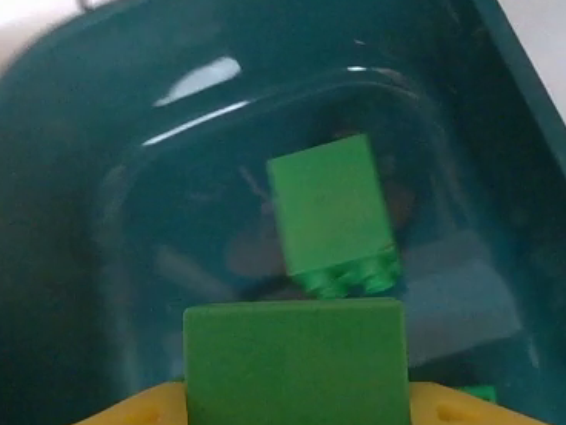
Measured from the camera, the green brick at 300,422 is 3.3 in away.
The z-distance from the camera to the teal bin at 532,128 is 5.7 in.
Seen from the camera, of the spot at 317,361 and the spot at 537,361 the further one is the spot at 537,361.
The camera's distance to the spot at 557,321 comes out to 6.6 in.
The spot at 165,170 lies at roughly 9.2 in from the camera.
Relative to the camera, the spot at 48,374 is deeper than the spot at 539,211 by 1.1 in.
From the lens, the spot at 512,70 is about 5.8 in away.
